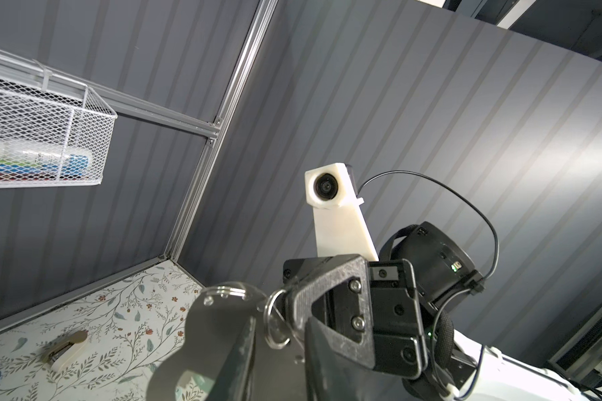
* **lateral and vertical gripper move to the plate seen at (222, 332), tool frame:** left: 0.029 meters / down: 0.023 meters
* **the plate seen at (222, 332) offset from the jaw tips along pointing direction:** 0.017 meters
